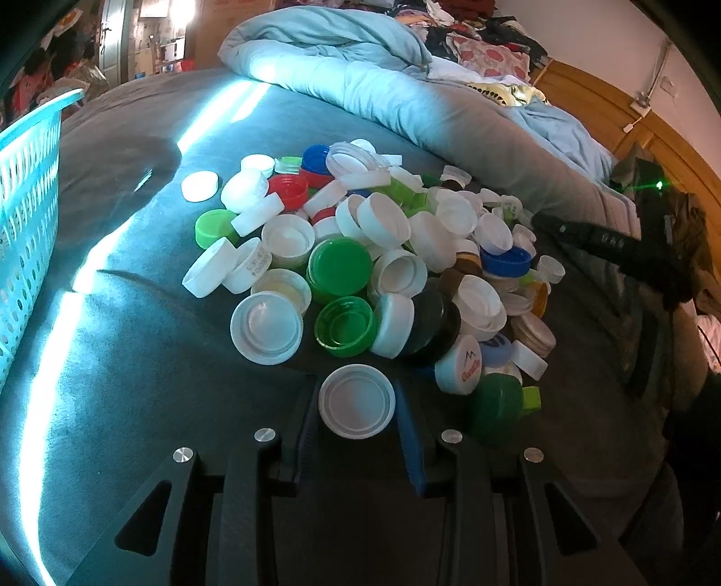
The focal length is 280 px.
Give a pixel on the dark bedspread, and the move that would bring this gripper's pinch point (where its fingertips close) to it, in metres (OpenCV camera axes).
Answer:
[135, 383], offset (-0.097, -0.003, -0.040)

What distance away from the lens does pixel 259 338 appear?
0.111m

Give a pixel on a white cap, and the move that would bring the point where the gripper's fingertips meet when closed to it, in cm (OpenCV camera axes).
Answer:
(357, 408), offset (0.1, 0.5, -2.3)

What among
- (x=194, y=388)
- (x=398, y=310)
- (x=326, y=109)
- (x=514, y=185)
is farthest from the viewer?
(x=326, y=109)

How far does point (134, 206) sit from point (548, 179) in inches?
17.66

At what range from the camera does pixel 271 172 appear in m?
0.203

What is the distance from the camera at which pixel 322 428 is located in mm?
108

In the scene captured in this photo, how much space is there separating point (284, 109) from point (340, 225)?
35.5 centimetres

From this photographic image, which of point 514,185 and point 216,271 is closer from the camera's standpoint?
point 216,271

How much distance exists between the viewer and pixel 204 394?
100mm

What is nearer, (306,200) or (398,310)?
(398,310)

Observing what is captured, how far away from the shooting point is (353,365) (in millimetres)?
114

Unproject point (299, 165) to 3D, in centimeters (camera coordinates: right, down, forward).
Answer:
(-4.6, -11.9, 20.2)

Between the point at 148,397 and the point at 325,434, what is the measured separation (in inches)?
3.13

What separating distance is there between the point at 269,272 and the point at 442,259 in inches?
3.84

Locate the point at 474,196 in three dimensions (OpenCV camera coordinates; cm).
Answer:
(11.1, -10.7, 22.6)

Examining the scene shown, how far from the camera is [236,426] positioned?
97mm

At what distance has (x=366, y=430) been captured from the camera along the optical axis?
103mm

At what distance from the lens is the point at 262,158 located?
8.05 inches
